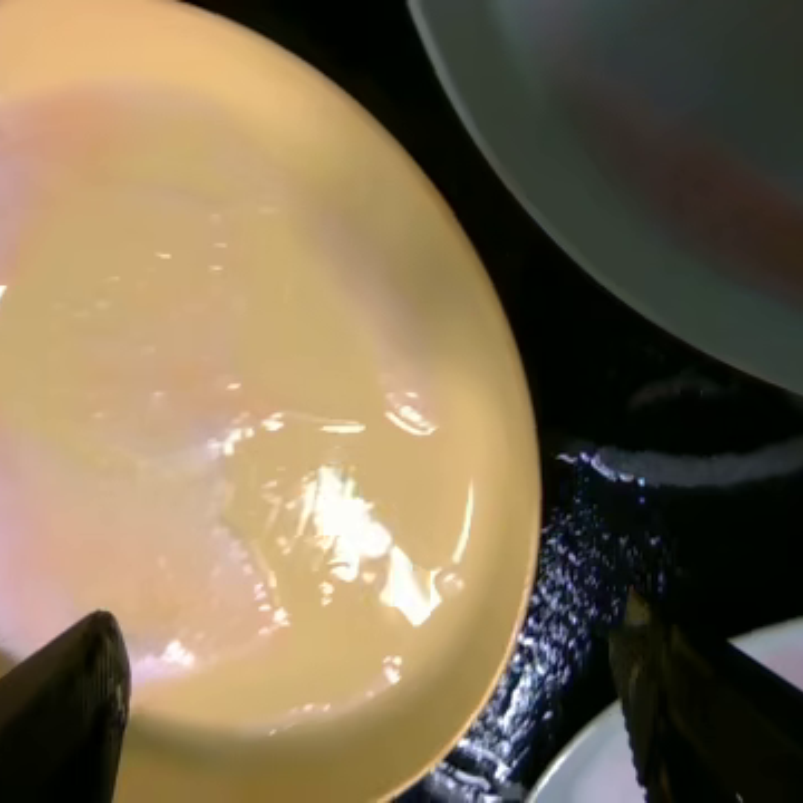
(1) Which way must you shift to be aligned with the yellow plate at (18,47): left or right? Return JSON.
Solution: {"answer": "left"}
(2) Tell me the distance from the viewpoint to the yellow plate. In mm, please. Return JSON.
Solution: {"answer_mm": 136}
